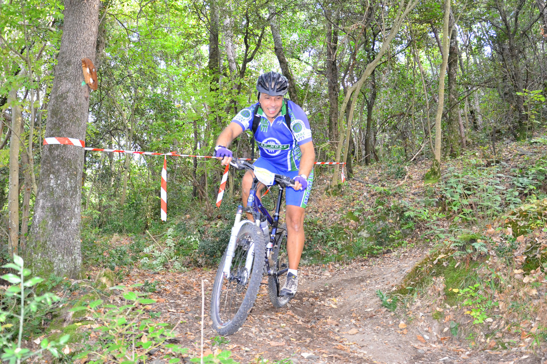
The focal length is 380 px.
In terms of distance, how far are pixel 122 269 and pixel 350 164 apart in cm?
758

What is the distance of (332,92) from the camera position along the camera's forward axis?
422 inches

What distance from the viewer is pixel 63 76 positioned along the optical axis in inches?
168

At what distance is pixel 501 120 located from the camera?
12227mm

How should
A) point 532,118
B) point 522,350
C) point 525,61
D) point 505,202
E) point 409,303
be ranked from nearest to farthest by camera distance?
1. point 522,350
2. point 409,303
3. point 505,202
4. point 532,118
5. point 525,61

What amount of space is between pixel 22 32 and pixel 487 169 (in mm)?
7896

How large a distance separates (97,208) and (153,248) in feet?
19.2

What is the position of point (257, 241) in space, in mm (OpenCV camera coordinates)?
(-141, 517, 3281)

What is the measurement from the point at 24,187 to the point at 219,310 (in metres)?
4.36

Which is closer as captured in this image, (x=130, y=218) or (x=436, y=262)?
(x=436, y=262)

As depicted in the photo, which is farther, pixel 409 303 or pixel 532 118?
pixel 532 118

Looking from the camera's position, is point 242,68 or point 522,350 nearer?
point 522,350

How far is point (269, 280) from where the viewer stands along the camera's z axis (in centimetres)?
397

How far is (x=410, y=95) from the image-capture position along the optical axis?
15086 millimetres

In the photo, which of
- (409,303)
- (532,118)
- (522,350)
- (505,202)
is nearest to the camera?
(522,350)

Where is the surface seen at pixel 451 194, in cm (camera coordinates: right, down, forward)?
(313, 23, 666)

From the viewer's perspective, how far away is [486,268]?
3650mm

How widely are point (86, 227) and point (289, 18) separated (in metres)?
9.41

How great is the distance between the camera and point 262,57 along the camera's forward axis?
20906 millimetres

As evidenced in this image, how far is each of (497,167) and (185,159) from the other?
299 inches

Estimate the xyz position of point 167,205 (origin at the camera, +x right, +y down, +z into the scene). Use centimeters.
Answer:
(-345, 78, 1231)

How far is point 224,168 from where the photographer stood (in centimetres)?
1057

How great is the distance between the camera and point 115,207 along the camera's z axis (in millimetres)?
12328
